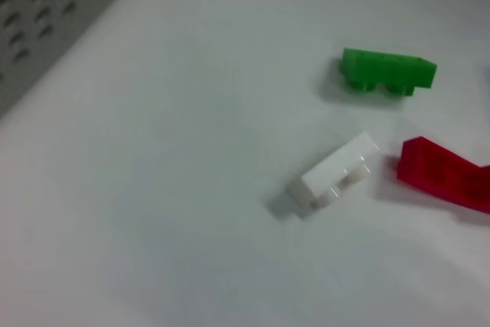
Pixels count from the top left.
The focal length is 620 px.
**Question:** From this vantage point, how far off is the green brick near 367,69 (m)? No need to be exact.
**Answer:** 0.23 meters

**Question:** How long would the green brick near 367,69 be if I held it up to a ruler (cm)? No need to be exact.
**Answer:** 3 centimeters

